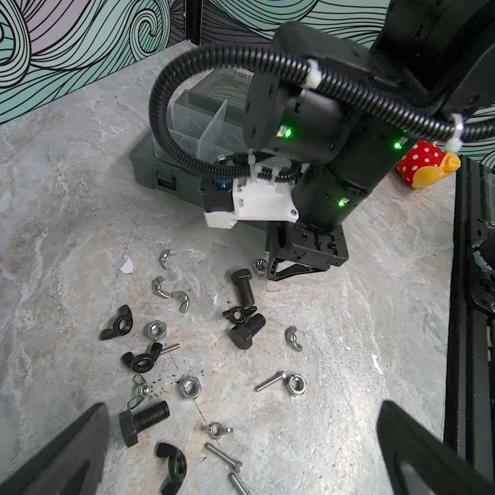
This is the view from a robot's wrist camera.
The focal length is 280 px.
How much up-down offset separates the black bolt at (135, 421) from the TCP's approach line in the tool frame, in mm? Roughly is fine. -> From the hand camera's perspective, the black bolt at (135, 421) is offset from the gripper centerline by 147 mm down.
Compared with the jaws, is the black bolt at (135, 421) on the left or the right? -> The side of the gripper that the black bolt at (135, 421) is on is the left.
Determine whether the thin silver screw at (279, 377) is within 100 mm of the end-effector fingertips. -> no
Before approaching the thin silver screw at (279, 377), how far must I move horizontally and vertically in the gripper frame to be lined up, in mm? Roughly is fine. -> The alignment correction needed for the thin silver screw at (279, 377) in the gripper's frame is 36 mm right and 158 mm down.
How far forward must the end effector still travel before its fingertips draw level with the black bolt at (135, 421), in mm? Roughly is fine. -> In the pointing direction, the distance still to close between the jaws and the black bolt at (135, 421) is 93 mm.
